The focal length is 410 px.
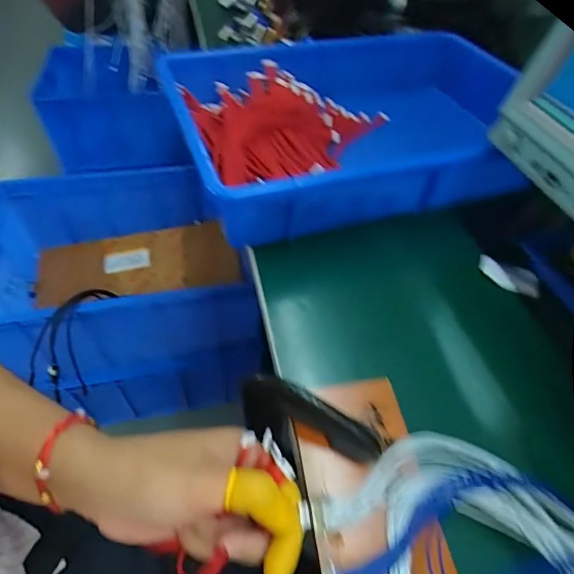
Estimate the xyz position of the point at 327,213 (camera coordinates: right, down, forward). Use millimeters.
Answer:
(38, -69, 388)

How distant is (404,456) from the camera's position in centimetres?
26.1

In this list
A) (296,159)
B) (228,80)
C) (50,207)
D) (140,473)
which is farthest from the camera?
(50,207)

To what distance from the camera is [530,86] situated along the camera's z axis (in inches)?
13.16

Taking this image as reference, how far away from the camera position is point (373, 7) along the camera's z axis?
0.666m

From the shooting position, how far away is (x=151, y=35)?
135.3cm

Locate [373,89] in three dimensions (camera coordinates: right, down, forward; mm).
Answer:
(121, -275, 574)

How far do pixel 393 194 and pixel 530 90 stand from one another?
5.24 inches

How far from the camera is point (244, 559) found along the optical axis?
23.2 centimetres

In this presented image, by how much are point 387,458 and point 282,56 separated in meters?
0.491

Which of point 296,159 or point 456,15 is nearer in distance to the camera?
point 296,159

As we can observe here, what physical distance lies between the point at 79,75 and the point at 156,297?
1.126m

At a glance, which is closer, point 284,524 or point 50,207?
point 284,524

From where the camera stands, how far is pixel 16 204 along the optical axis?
35.63 inches

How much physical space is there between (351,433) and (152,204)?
2.738ft

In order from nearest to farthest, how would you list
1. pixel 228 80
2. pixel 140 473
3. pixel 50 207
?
pixel 140 473
pixel 228 80
pixel 50 207

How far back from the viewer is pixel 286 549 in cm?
22.6

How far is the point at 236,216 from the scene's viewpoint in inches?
13.92

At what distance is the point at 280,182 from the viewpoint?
1.085ft

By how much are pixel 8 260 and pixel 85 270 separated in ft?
0.478

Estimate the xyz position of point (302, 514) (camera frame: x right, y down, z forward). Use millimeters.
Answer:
(9, 131, 238)

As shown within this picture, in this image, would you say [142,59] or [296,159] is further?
[142,59]

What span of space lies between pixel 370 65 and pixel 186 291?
45.4cm
